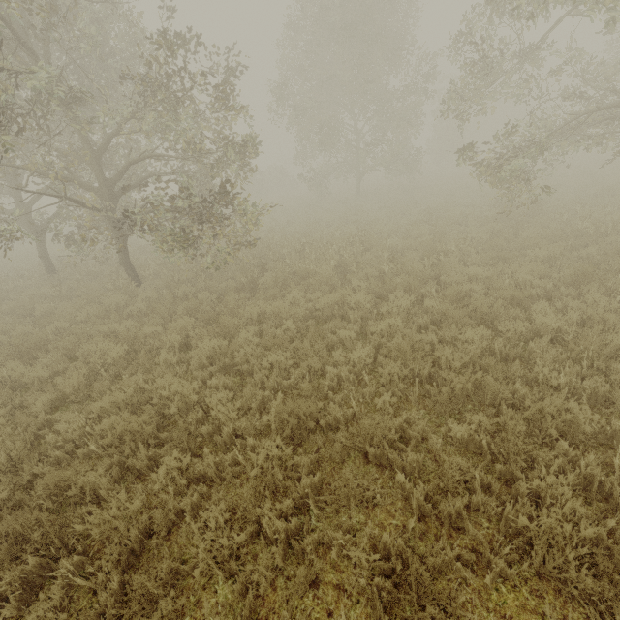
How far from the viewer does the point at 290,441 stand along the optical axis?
182 inches

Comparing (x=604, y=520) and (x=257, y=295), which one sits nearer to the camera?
(x=604, y=520)

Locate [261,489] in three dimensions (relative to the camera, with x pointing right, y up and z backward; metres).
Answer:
(-0.57, -2.10, -3.63)

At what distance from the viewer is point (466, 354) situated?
17.6 ft

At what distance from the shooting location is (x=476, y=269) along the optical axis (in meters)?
7.69

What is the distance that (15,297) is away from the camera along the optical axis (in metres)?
12.5

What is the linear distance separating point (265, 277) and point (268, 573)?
25.1ft

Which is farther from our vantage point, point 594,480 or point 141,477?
point 141,477

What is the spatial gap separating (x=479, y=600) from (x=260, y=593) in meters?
1.99

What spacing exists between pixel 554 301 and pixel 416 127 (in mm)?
14740

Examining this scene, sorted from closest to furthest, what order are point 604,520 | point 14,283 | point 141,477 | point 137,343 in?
1. point 604,520
2. point 141,477
3. point 137,343
4. point 14,283

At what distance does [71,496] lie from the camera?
4.14m

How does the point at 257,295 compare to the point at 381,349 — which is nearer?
the point at 381,349

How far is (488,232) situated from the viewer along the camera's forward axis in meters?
10.7

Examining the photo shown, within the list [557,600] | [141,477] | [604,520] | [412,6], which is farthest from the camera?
[412,6]

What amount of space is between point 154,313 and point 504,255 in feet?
32.6

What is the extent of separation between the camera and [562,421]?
4043mm

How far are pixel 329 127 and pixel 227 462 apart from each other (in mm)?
19427

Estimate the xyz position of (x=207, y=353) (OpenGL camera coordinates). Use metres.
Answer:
(-2.10, -0.89, -6.37)

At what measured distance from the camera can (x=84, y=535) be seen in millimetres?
3834

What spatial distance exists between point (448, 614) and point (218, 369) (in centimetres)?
496

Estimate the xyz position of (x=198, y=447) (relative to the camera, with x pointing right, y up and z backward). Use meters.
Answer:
(-1.73, -2.12, -4.79)

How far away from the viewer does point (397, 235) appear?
42.4 feet
